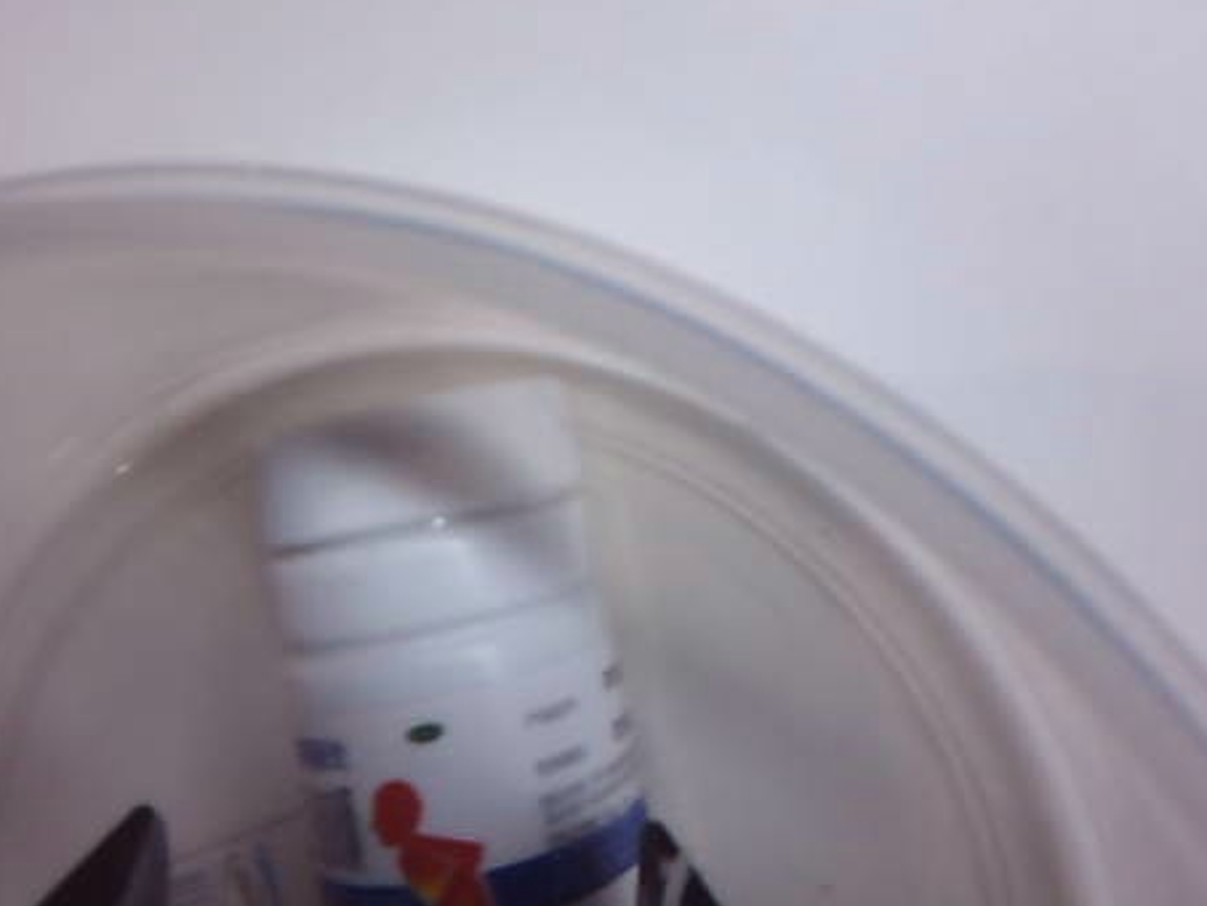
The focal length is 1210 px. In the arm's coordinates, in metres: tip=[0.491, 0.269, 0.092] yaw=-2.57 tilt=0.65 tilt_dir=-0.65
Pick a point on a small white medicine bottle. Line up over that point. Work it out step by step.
Small white medicine bottle: pixel (438, 699)
Where the gripper would land: (420, 799)
Error right in the picture ≈ 0.001 m
Error up in the picture ≈ 0.009 m
Picture right, in the arm's axes = (cos(yaw), sin(yaw)) = (cos(-2.57), sin(-2.57)) = (-0.841, -0.541)
Picture up, in the arm's axes = (-sin(yaw), cos(yaw)) = (0.541, -0.841)
Move = error right × picture right + error up × picture up = 0.001 × (-0.841, -0.541) + 0.009 × (0.541, -0.841) = (0.004, -0.008) m
New position = tip + move = (0.491, 0.269) + (0.004, -0.008) = (0.495, 0.261) m
Length of the move = √(0.004² + (-0.008)²) = 0.009 m
Already lined up (within 0.02 m)? 0.009 < 0.02, so yes
